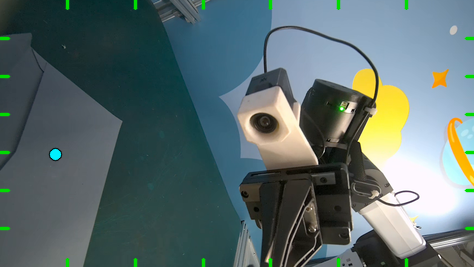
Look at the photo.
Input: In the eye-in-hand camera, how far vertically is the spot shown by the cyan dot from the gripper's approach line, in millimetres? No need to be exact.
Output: Up: 10 millimetres.
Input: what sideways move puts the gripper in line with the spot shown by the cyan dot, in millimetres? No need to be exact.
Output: Left: 209 millimetres.
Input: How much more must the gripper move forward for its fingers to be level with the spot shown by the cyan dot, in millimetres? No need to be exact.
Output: 110 millimetres.
